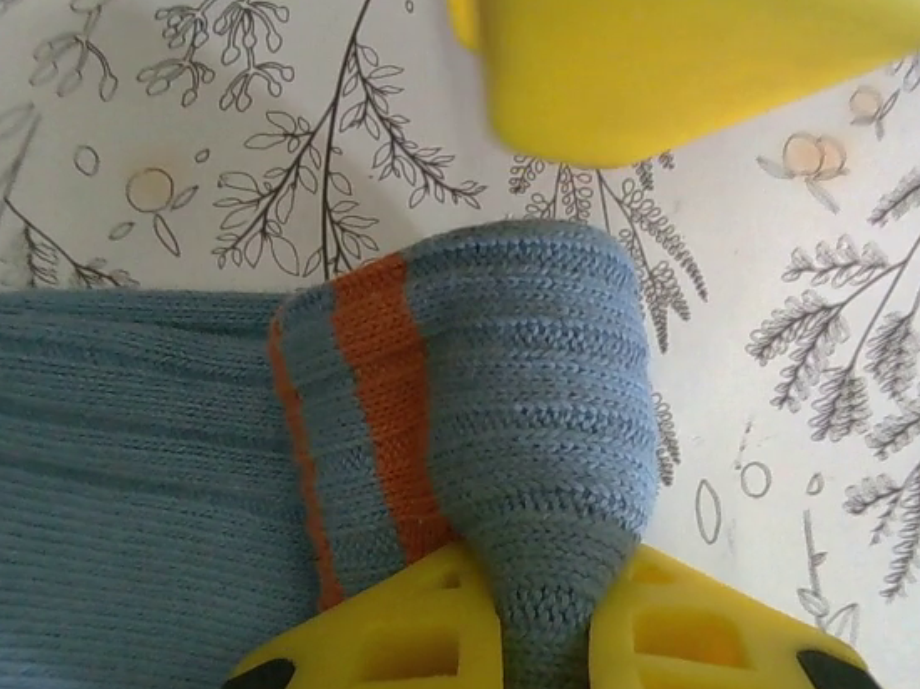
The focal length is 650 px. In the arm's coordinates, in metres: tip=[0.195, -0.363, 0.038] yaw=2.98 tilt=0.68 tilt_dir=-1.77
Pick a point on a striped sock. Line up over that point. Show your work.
Striped sock: pixel (494, 377)
Where the gripper would land: (545, 582)
Gap right in the image ≈ -0.006 m
Gap up in the image ≈ 0.026 m
Image right, in the arm's axes = (cos(yaw), sin(yaw)) = (cos(2.98), sin(2.98)) = (-0.987, 0.161)
Image up, in the arm's axes = (-sin(yaw), cos(yaw)) = (-0.161, -0.987)
Move = gap right × image right + gap up × image up = -0.006 × (-0.987, 0.161) + 0.026 × (-0.161, -0.987) = (0.002, -0.027) m
New position = tip + move = (0.195, -0.363) + (0.002, -0.027) = (0.197, -0.390) m
Distance to move = √(0.002² + (-0.027)²) = 0.027 m
Lined up to begin with (within 0.02 m)? 0.027 ≥ 0.02, so no
